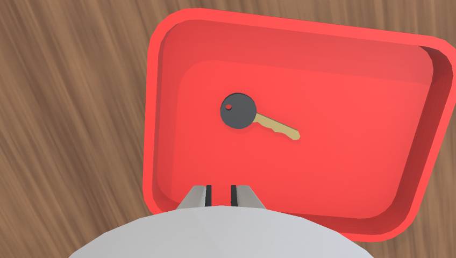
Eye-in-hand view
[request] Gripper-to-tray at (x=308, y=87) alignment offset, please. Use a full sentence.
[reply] Along its own axes, the gripper should go toward the tray at (x=308, y=87) by 0.056 meters to the right and 0.017 meters up.
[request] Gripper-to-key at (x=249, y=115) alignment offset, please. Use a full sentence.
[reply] Along its own axes, the gripper should go toward the key at (x=249, y=115) by 0.018 meters to the right and 0.000 meters up.
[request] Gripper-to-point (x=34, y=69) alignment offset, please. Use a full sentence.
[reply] Along its own axes, the gripper should go toward point (x=34, y=69) by 0.115 meters to the left and 0.029 meters up.
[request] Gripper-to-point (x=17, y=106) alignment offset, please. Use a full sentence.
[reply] Along its own axes, the gripper should go toward point (x=17, y=106) by 0.130 meters to the left and 0.006 meters up.
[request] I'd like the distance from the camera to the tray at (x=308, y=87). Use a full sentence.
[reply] The z-distance from the camera to the tray at (x=308, y=87) is 0.219 meters.
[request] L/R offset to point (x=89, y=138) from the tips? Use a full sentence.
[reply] Taken left-right from the claw, point (x=89, y=138) is located 0.088 meters to the left.
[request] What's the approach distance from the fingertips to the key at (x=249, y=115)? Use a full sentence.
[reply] The approach depth from the fingertips to the key at (x=249, y=115) is about 0.096 meters.
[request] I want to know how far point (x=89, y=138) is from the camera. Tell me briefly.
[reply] The depth of point (x=89, y=138) is 0.229 meters.
